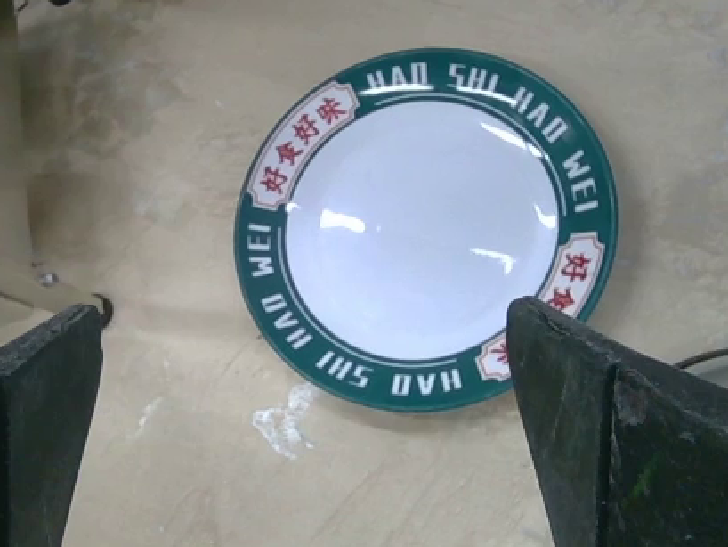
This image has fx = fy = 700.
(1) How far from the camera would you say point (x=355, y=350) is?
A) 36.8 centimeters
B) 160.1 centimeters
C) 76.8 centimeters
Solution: A) 36.8 centimeters
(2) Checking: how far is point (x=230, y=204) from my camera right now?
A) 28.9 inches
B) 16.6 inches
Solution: B) 16.6 inches
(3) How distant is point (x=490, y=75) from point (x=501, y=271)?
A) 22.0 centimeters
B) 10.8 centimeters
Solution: B) 10.8 centimeters
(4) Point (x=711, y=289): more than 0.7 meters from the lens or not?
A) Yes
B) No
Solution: B) No
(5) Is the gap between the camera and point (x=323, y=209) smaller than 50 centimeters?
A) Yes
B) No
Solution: A) Yes
